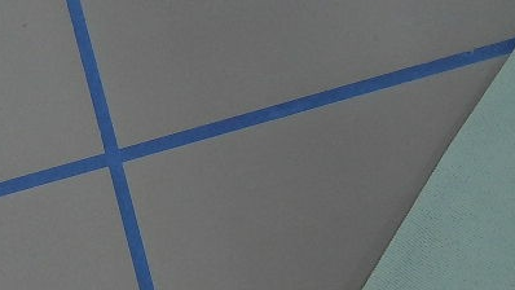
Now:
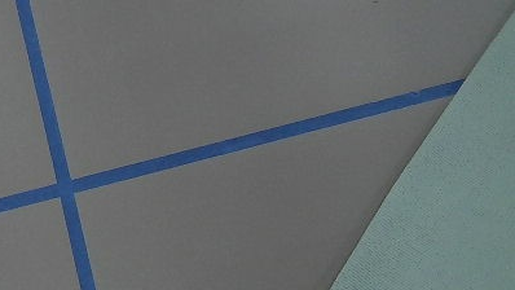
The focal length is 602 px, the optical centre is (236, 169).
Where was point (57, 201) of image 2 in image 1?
[106, 170]
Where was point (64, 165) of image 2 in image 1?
[111, 134]
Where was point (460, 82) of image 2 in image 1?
out of view
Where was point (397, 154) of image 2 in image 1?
[451, 117]
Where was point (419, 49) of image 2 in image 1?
[473, 7]
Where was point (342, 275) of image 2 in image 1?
[395, 241]
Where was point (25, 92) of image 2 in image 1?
[71, 63]
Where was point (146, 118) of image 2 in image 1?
[192, 86]
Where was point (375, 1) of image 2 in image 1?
out of view
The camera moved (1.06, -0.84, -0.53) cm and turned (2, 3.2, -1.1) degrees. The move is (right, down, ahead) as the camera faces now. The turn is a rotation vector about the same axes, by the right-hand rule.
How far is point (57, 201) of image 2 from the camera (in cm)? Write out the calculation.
Same point in image 1: (106, 170)
Lens distortion: small
Corrected for the turn = (106, 170) rotated by (-2, -3.2, 1.1) degrees = (70, 188)
Disparity in x = 70 - 57 = 13 px
Pixels from centre = 70 - 236 = -166 px
Depth = (focal length × move right - pixels from centre × move ahead) / disparity = (602 × 1.06 - (-166) × (-0.53)) / 13 = (638.12 - 87.98) / 13 = 550.14 / 13 = 42.3 cm
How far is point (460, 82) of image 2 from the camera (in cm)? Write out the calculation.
Same point in image 1: out of view, so can't triangulate
Depth by eye ≈ 44.8 cm
